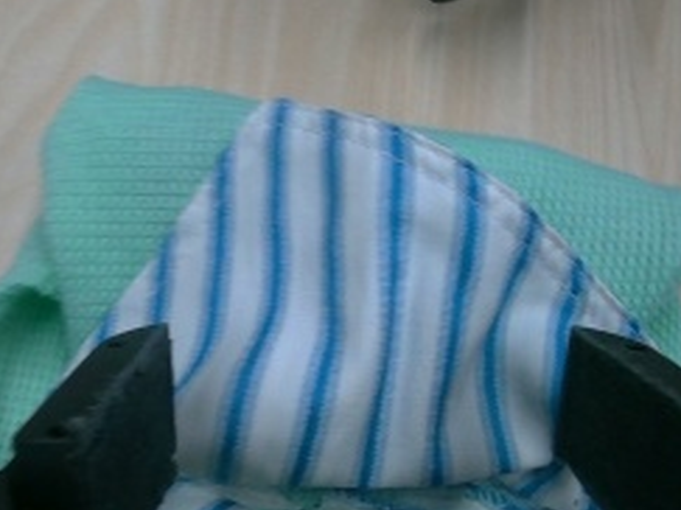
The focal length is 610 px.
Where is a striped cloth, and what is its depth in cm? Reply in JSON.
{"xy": [368, 292], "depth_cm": 10.0}
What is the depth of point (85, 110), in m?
0.149
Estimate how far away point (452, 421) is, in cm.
10.5
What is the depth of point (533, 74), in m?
0.191
